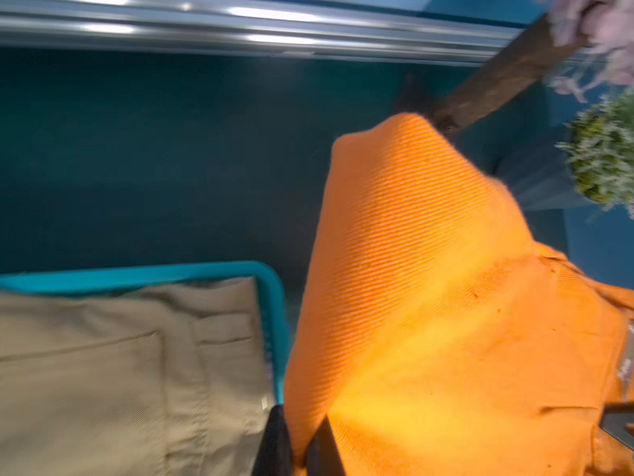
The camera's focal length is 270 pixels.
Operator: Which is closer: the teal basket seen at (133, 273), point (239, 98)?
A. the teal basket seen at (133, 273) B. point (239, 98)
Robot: A.
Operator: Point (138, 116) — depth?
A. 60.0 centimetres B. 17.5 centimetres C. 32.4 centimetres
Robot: C.
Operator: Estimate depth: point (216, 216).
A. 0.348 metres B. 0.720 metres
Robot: A.
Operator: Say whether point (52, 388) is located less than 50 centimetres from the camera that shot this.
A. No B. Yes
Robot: B.
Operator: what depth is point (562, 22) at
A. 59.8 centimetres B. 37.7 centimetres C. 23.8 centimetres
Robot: C.
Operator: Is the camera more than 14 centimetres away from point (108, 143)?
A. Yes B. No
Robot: A.
